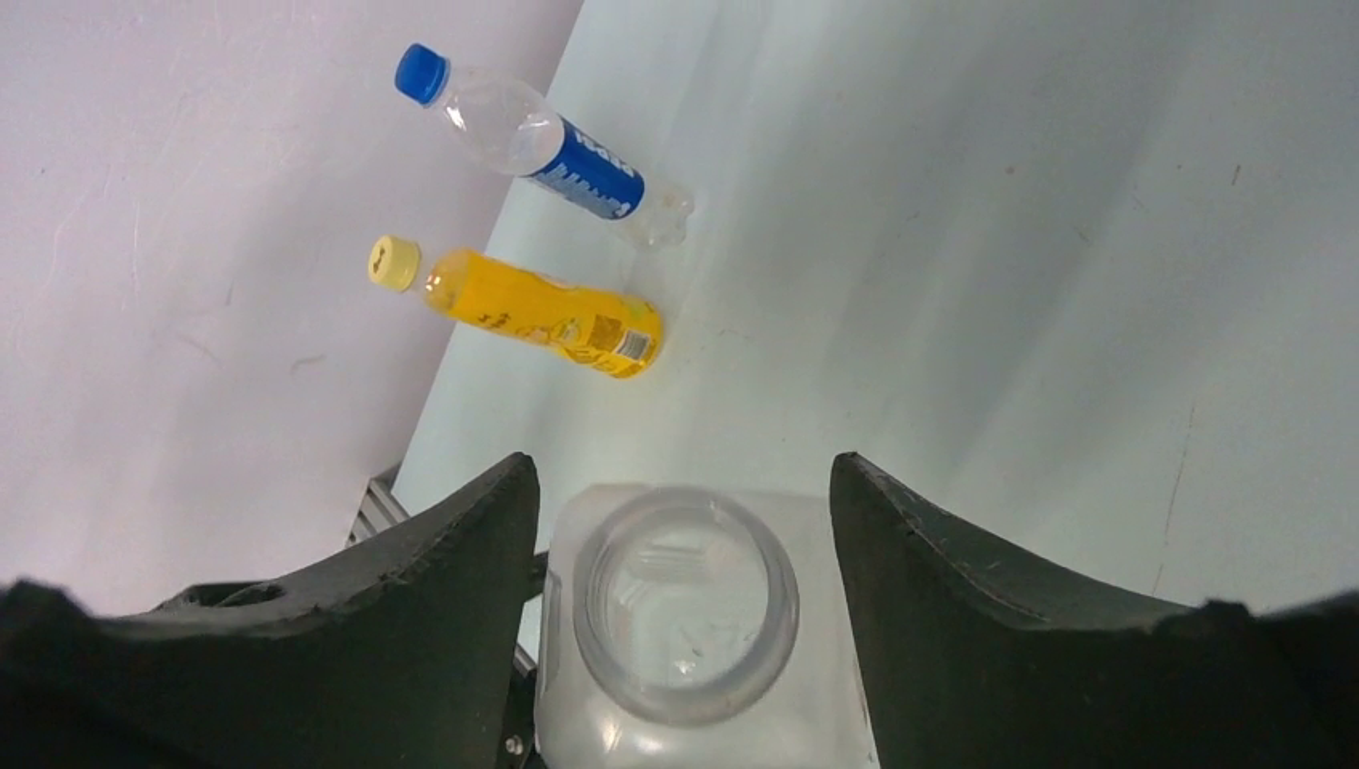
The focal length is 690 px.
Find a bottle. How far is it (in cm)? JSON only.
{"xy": [526, 143], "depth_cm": 43.8}
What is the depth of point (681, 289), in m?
0.54
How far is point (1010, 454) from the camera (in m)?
0.36
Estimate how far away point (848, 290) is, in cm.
44.3
